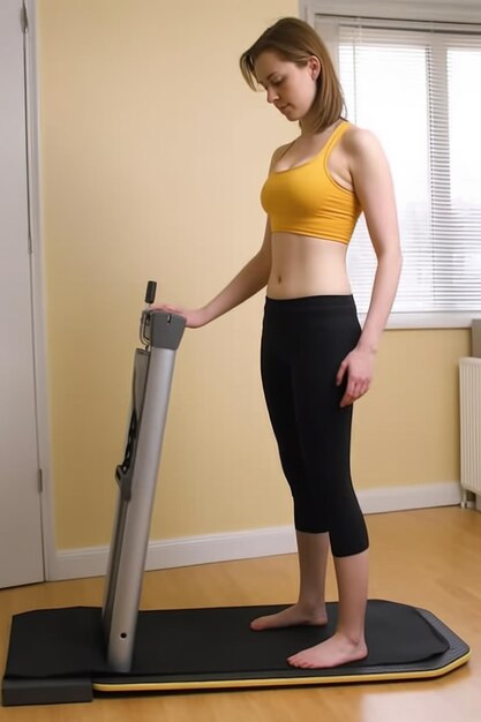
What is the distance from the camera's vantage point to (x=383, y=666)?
2041 mm

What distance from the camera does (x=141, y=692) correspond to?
1.98 m

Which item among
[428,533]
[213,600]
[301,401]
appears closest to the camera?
[301,401]

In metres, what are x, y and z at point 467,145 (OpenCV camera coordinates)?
(0.97, -0.92, 3.77)

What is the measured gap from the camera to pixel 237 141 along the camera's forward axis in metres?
2.99

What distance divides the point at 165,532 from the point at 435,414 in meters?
1.39

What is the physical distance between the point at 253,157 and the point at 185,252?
0.41m

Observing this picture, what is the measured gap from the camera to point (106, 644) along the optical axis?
80.6 inches

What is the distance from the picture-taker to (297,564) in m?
2.94

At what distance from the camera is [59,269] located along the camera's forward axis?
9.23ft

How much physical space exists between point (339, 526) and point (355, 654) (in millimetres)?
311

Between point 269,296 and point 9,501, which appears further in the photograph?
point 9,501

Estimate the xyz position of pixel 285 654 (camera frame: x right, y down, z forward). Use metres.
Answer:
(0.11, 0.71, 2.11)

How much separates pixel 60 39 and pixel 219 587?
1793 millimetres

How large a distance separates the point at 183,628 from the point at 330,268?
101 cm

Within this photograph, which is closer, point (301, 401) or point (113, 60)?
point (301, 401)

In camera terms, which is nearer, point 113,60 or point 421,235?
point 113,60

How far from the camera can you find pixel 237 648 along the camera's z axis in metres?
2.14

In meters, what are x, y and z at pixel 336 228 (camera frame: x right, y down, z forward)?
(0.22, -0.30, 2.02)

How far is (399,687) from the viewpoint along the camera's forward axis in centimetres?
199

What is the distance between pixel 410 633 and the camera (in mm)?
2227

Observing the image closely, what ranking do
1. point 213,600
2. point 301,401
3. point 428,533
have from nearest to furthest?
point 301,401, point 213,600, point 428,533

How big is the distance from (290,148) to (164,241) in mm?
867
